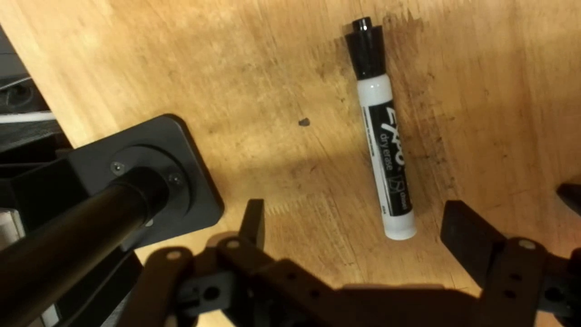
1. Before I go further, how long is the marker at (x=385, y=145) in centimeters? No need to be exact.
12
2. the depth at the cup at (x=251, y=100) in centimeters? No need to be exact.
No cup visible
3. What's the distance from my viewpoint to the table at (x=236, y=68) in centimeters? No need to be exact.
19
